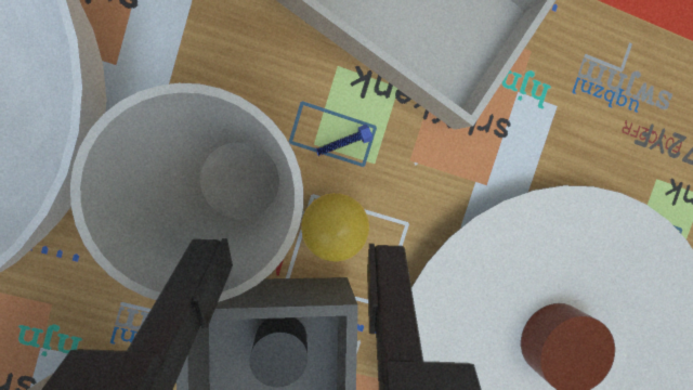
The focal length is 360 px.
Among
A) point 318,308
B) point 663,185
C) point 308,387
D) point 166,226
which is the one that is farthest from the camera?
point 663,185

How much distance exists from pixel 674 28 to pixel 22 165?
42.2 cm

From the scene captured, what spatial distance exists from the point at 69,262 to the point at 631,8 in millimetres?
395

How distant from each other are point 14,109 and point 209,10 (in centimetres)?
12.1

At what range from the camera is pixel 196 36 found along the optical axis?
21.2 cm

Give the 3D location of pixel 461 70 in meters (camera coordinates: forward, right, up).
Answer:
(0.230, 0.073, 0.079)

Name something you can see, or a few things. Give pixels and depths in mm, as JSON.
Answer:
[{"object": "tray", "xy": [273, 299], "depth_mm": 197}, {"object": "plate", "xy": [569, 265], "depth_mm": 252}, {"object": "cylinder", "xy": [567, 347], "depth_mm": 233}, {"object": "bolt", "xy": [348, 140], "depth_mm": 222}, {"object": "cup", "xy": [185, 186], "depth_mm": 196}, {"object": "cap", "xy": [279, 351], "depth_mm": 208}]

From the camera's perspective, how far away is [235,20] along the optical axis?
214 mm

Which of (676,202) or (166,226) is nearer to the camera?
(166,226)

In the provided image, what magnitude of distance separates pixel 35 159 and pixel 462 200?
0.841 ft

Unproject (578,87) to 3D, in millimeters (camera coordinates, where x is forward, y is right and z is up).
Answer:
(244, 157, 73)

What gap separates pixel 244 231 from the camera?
7.69 inches

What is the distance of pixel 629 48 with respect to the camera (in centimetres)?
24.6

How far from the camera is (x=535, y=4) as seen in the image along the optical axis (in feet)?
0.73

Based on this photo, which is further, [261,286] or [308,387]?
[308,387]

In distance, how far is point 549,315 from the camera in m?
0.24

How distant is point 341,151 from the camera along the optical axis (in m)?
0.23

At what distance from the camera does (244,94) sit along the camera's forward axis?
0.717 feet
